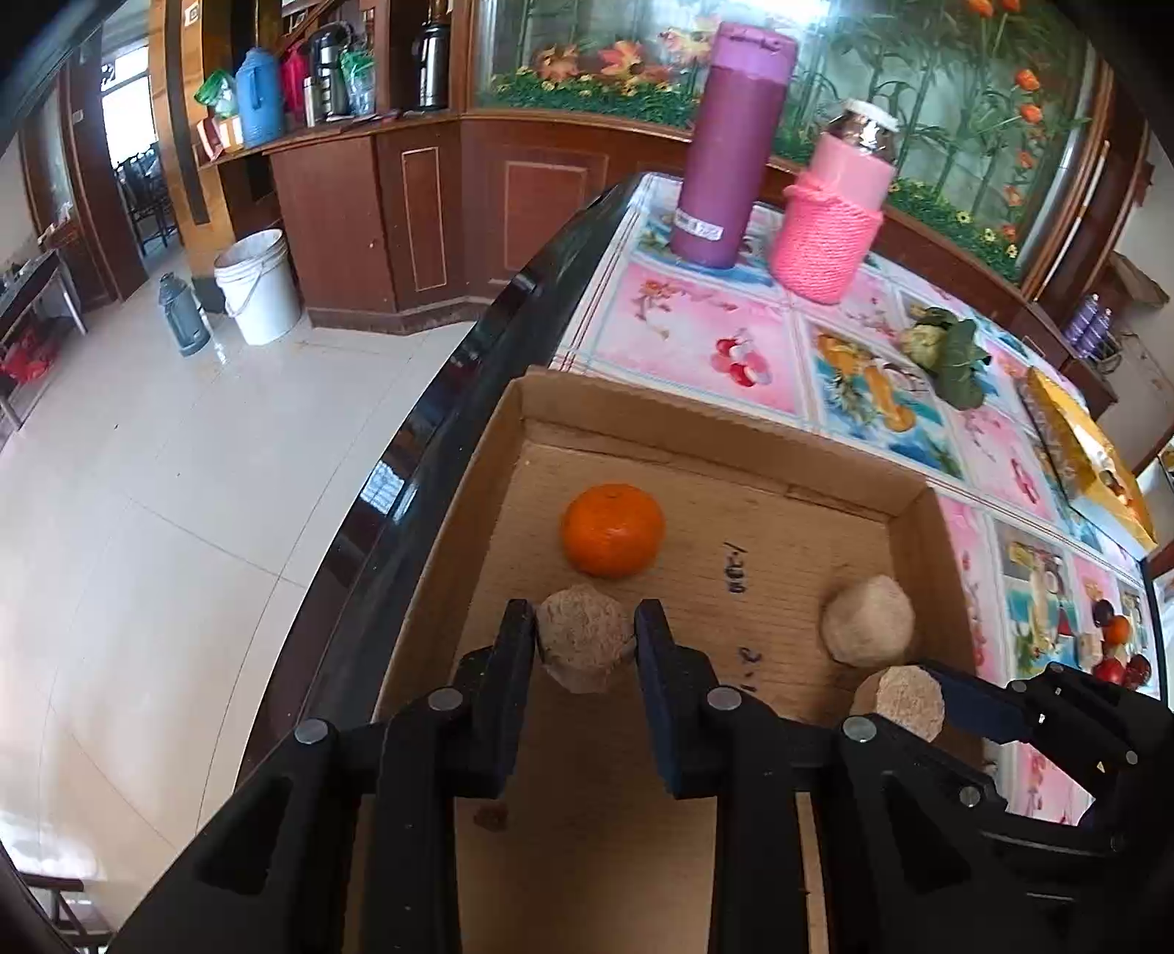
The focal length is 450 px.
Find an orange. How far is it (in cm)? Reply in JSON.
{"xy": [612, 528], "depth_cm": 14.9}
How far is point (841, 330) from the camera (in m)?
0.311
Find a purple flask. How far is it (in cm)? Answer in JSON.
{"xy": [735, 139], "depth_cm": 24.3}
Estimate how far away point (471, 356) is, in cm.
23.9
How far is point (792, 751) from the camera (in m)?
0.066
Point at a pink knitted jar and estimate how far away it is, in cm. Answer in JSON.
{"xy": [834, 205], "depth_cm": 25.3}
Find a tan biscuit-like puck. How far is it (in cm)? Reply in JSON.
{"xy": [585, 645], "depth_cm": 11.1}
